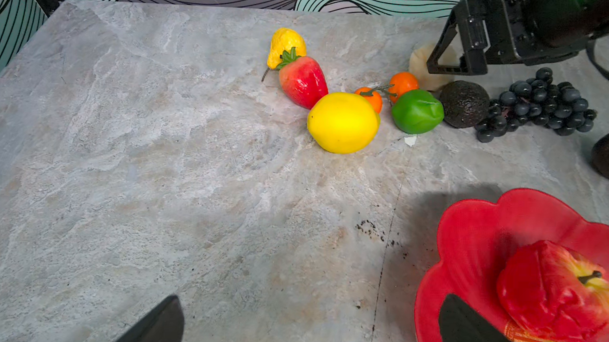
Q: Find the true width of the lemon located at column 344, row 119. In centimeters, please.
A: It measures about 7.4 centimeters.
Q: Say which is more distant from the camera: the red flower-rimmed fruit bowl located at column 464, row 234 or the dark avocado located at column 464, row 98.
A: The dark avocado is the more distant one.
